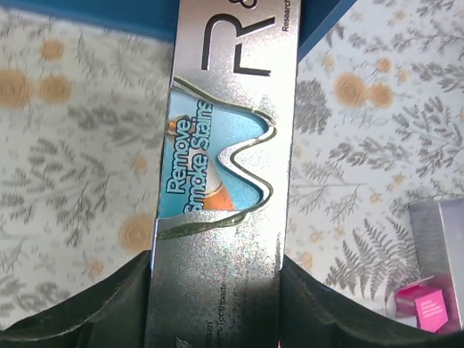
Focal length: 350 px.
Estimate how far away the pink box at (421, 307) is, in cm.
37.7
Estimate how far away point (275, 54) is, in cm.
13.7
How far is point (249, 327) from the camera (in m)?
0.12
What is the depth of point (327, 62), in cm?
39.6
